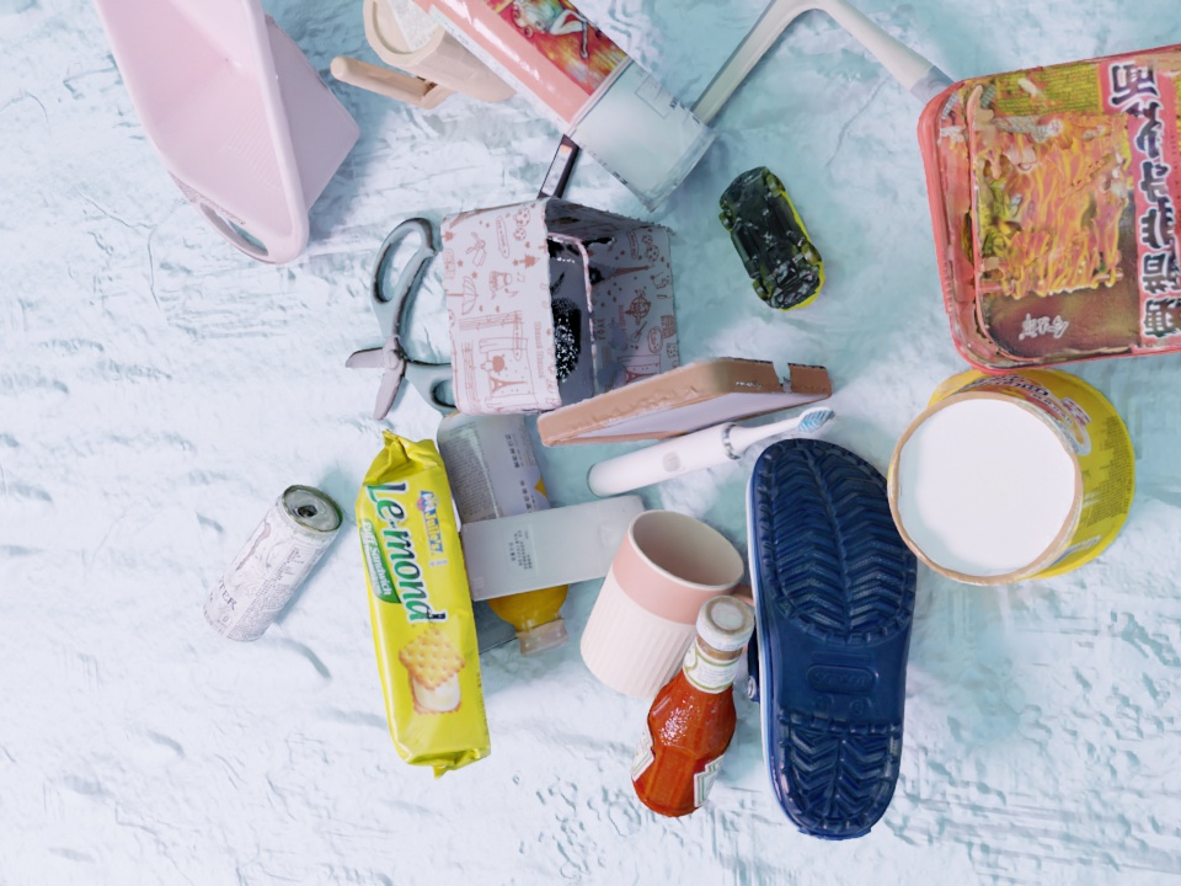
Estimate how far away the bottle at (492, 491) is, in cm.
84.9
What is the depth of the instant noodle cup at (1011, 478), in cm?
66.5
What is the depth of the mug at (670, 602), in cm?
78.5
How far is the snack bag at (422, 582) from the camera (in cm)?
81.7
